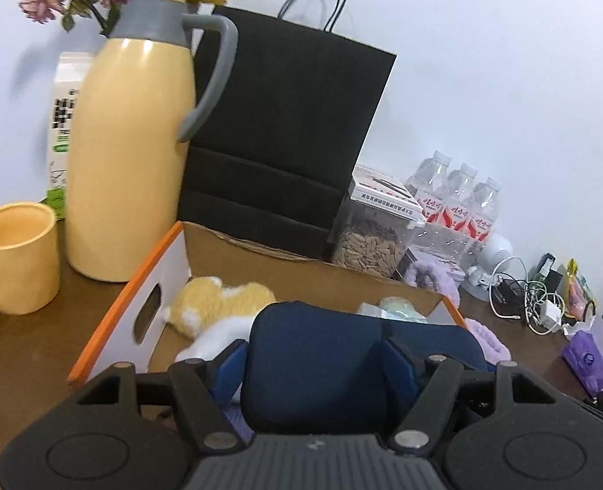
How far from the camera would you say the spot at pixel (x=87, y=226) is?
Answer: 11.1in
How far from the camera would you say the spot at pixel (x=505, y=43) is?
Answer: 17.1in
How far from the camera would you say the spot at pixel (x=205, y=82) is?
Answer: 15.0in
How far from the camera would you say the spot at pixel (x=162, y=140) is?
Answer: 10.9in
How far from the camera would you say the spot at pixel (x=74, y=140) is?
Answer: 10.0in
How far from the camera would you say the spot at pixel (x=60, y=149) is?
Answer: 13.1in
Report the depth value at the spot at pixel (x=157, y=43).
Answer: 9.4in
